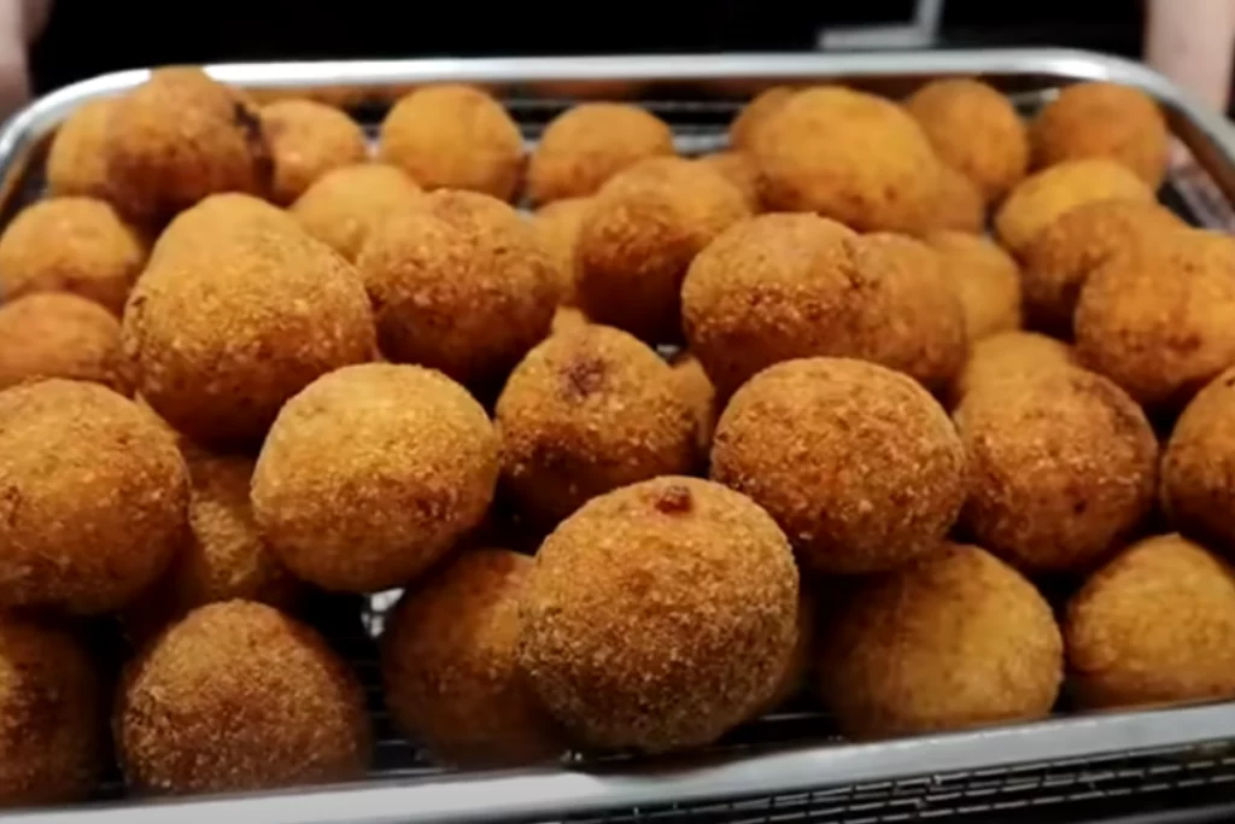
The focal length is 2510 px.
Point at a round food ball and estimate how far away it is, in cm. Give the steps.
Pixel: (660, 615)
Edge pixels: (546, 705), (773, 524)
Apparent size = √((773 - 546)² + (705 - 524)²) = 290 px
True size ≈ 5.9 cm
Depth = focal length × true size / apparent size = 2510 × 5.9 / 290 = 51.1 cm
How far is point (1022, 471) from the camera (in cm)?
57.7
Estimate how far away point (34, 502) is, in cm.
52.9
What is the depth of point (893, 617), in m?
0.553
